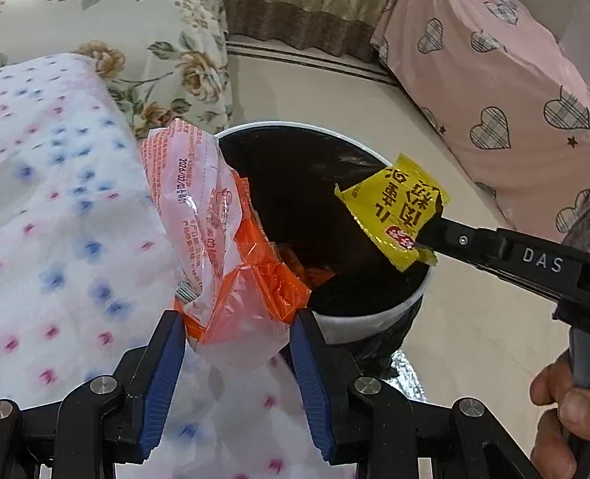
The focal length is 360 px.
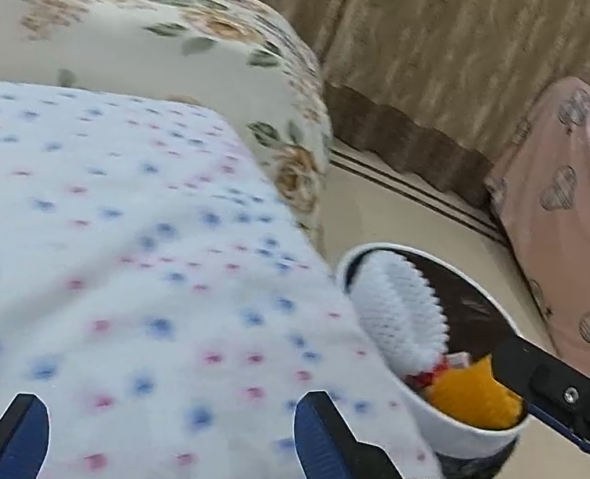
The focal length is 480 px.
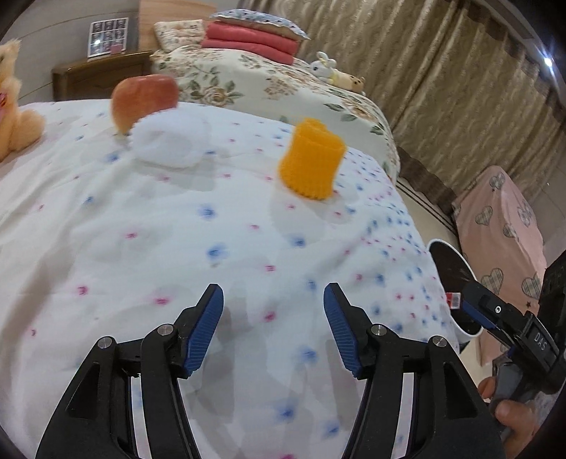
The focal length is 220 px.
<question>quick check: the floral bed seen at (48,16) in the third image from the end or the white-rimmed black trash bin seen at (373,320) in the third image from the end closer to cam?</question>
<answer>white-rimmed black trash bin</answer>
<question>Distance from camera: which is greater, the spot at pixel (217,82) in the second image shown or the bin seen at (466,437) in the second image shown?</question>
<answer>spot at pixel (217,82) in the second image shown</answer>
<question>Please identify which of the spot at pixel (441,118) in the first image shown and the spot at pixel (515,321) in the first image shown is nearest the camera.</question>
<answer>spot at pixel (515,321) in the first image shown</answer>
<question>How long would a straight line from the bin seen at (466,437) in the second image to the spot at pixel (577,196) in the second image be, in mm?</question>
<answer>1685</answer>
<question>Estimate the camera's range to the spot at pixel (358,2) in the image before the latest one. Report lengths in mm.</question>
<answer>1828</answer>
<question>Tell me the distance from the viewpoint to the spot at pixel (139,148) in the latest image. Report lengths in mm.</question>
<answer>174</answer>
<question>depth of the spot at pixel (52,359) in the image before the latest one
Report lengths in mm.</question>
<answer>178</answer>
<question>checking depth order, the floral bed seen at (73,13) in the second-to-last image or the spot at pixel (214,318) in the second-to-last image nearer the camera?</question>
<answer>spot at pixel (214,318) in the second-to-last image</answer>
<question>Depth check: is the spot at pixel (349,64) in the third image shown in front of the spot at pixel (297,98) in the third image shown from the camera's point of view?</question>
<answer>no</answer>
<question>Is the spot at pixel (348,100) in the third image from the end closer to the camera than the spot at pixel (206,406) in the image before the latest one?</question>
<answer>no</answer>
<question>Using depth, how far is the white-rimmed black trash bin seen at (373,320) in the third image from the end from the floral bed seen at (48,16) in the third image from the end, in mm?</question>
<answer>881</answer>
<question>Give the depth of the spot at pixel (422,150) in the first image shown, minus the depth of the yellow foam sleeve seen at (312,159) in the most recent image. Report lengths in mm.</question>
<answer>1251</answer>
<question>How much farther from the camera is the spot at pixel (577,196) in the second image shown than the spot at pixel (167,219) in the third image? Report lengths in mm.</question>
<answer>1463</answer>
